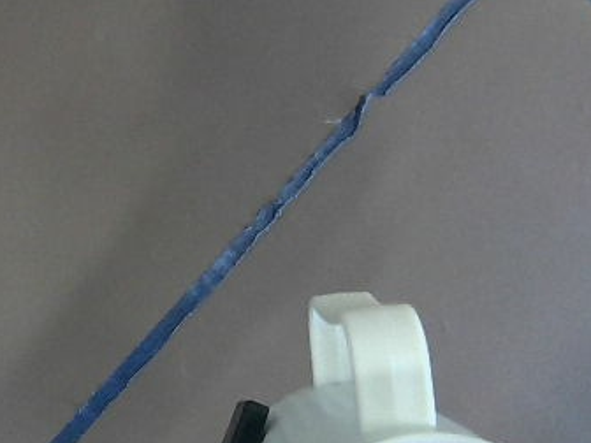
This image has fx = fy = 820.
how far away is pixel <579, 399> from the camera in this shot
around 439 mm
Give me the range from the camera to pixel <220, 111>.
around 381 mm
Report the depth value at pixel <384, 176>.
around 398 mm
